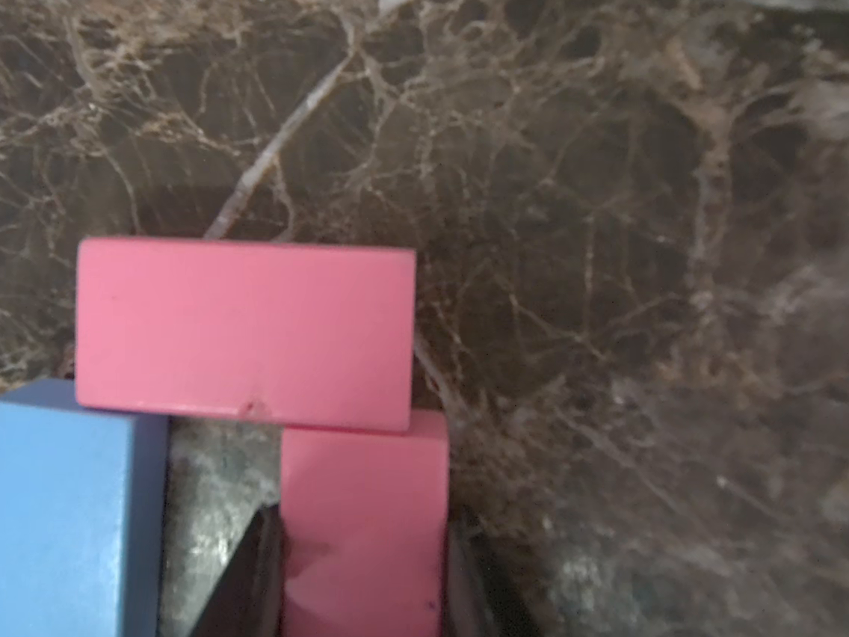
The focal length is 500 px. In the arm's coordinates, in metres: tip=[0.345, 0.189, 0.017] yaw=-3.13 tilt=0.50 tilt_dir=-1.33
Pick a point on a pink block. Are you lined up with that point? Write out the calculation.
Pink block: at (362, 607)
Where the gripper would land: (362, 535)
Gap right in the picture ≈ 0.001 m
Gap up in the picture ≈ -0.007 m
Picture right, in the arm's axes = (cos(yaw), sin(yaw)) = (cos(-3.13), sin(-3.13)) = (-1.000, -0.012)
Picture up, in the arm's axes = (-sin(yaw), cos(yaw)) = (0.012, -1.000)
Move = gap right × picture right + gap up × picture up = 0.001 × (-1.000, -0.012) + (-0.007) × (0.012, -1.000) = (-0.001, 0.007) m
Goal = tip + move = (0.345, 0.189) + (-0.001, 0.007) = (0.344, 0.196) m
Length of the move = √((-0.001)² + 0.007²) = 0.007 m
Lined up (within 0.02 m)? 0.007 < 0.02, so yes
